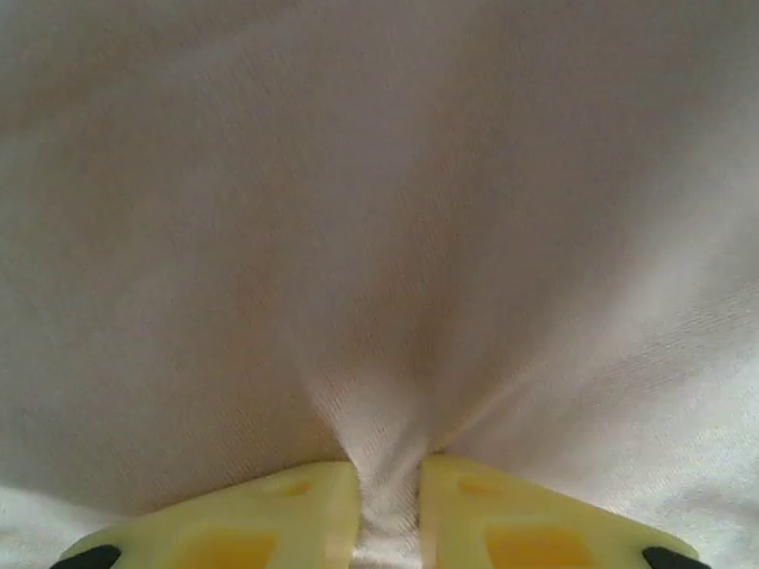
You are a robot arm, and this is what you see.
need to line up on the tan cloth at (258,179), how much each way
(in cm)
Move 1.3 cm left and 5.1 cm up to align with the tan cloth.
